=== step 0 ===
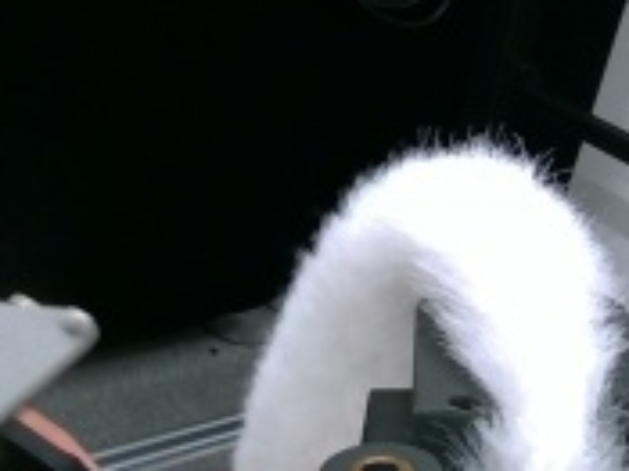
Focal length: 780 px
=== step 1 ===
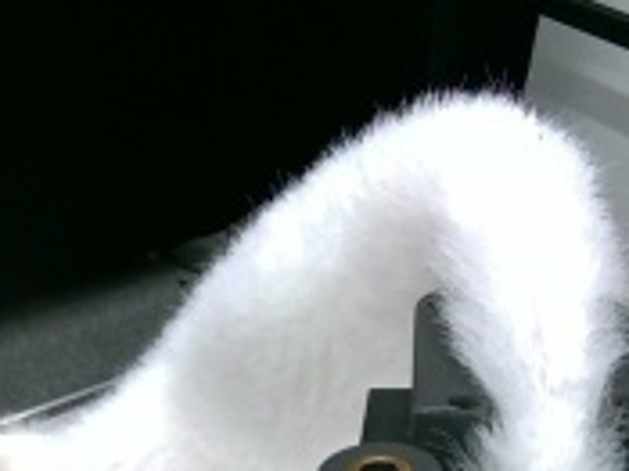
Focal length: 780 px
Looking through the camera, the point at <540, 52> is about 5 feet away.
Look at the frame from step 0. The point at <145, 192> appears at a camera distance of 5 feet.
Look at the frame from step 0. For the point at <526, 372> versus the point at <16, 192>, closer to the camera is the point at <526, 372>.
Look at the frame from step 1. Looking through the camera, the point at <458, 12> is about 4 feet away.
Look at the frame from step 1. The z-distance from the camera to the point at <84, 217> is 5 feet.
